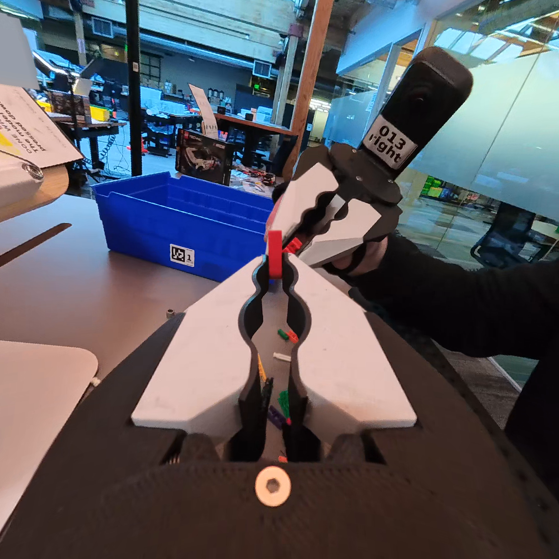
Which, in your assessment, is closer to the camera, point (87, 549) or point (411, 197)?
point (87, 549)

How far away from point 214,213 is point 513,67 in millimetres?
2905

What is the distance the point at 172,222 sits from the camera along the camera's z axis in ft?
1.363

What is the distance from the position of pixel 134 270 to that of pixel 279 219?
0.342 metres

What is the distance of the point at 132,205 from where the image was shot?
415mm

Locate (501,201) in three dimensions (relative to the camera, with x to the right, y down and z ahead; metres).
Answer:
(1.744, -0.610, 2.336)

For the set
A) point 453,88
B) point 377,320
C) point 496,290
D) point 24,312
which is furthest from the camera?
point 496,290

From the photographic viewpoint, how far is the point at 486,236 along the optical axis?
9.512 ft

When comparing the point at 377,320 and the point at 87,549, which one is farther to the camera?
the point at 377,320

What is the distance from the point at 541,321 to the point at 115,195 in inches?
22.54

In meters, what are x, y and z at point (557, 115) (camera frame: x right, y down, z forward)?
(1.739, -1.029, 1.884)

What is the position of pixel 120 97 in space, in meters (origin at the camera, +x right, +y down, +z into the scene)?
(-2.738, -3.076, 4.926)

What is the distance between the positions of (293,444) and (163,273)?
31.8 centimetres

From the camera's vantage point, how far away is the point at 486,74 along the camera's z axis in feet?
8.305

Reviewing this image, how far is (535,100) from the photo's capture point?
2.037m

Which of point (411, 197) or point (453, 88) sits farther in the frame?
point (411, 197)

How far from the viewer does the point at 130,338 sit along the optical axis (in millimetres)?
313

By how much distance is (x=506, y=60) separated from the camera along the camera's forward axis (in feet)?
7.742

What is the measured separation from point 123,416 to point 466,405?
0.078 metres

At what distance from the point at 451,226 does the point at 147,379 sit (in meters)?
4.434

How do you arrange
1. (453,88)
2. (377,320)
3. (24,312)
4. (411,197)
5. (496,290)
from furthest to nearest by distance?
1. (411,197)
2. (496,290)
3. (24,312)
4. (453,88)
5. (377,320)

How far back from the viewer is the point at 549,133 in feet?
6.261

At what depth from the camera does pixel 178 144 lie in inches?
73.33
